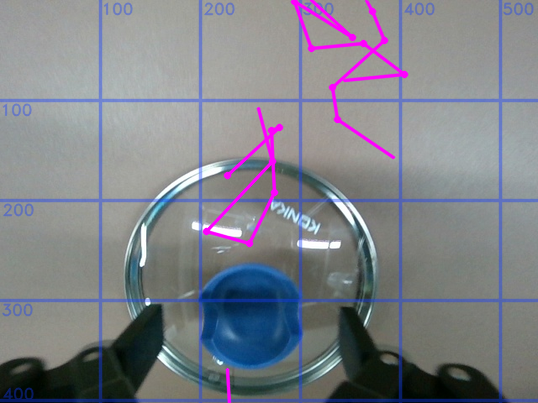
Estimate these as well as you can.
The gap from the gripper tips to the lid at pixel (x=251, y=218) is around 3 inches.
